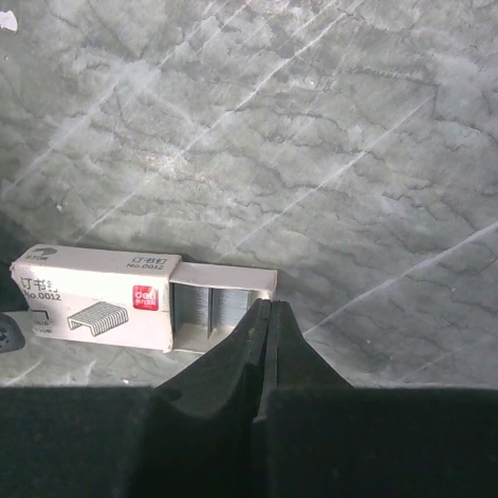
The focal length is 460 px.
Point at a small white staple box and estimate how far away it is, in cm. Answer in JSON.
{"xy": [107, 296], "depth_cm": 15.0}
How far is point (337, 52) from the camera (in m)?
0.13
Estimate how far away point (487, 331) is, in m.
0.15
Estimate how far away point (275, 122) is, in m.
0.14
